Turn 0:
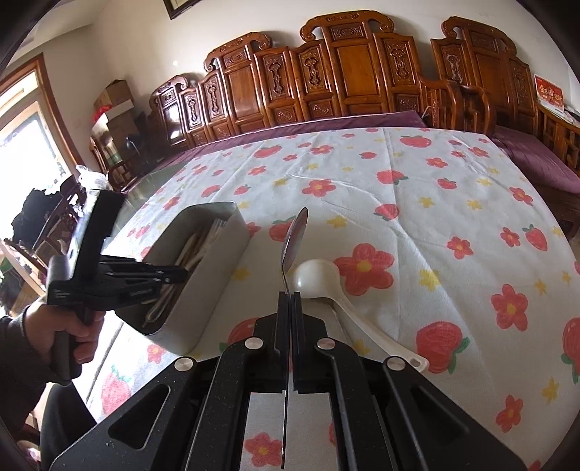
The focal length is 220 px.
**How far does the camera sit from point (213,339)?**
roughly 214 mm

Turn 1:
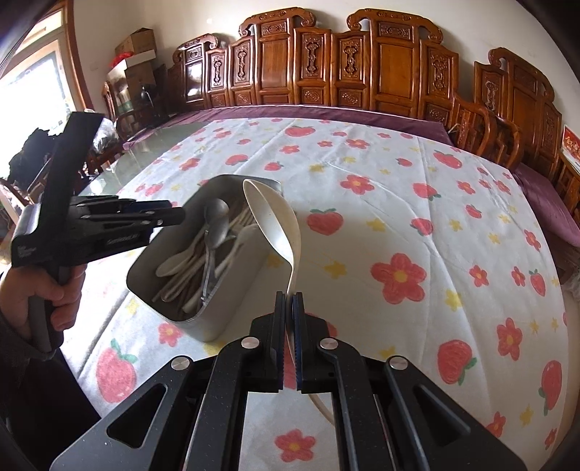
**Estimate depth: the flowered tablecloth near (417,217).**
roughly 285 mm

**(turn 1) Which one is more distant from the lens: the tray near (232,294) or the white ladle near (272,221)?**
the tray

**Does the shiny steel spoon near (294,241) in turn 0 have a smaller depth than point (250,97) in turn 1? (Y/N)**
Y

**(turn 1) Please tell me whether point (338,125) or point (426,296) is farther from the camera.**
point (338,125)

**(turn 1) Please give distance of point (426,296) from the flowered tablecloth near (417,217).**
roughly 128 mm

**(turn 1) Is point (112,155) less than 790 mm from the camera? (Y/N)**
N

